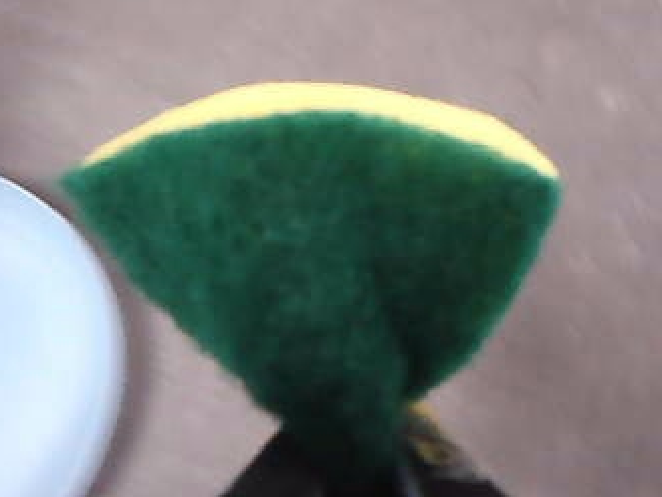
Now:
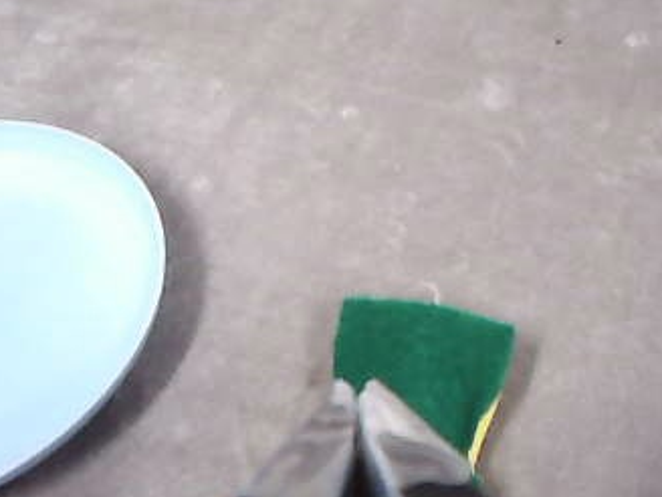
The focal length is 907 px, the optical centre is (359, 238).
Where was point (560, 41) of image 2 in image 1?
[541, 93]
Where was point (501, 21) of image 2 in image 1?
[481, 61]
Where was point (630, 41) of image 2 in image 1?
[613, 102]
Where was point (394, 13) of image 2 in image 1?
[367, 37]
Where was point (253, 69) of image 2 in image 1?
[209, 92]
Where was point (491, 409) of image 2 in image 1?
out of view
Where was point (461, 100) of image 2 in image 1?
hidden
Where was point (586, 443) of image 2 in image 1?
out of view
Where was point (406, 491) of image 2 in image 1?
on the gripper
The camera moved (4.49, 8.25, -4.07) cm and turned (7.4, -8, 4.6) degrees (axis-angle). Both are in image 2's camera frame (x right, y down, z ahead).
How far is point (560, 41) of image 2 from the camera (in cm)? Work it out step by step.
Match in image 1: (541, 93)
Lens distortion: small
Corrected for the turn = (541, 93) rotated by (-7.4, 8, -4.6) degrees = (666, 189)
Parallax in y = 189 - 41 = 148 px
Pixels from centre = 189 - 238 = -49 px
Depth = (focal length * move down - pixels from centre * move ahead) / parallax = (907 * 8.25 - (-49) * (-4.07)) / 148 = (7482.75 - 199.43) / 148 = 7283.32 / 148 = 49.2 cm
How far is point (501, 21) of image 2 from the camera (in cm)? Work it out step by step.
Match in image 1: (481, 61)
Lens distortion: small
Corrected for the turn = (481, 61) rotated by (-7.4, 8, -4.6) degrees = (600, 163)
Parallax in y = 163 - 21 = 142 px
Pixels from centre = 163 - 238 = -75 px
Depth = (focal length * move down - pixels from centre * move ahead) / parallax = (907 * 8.25 - (-75) * (-4.07)) / 142 = (7482.75 - 305.25) / 142 = 7177.5 / 142 = 50.5 cm
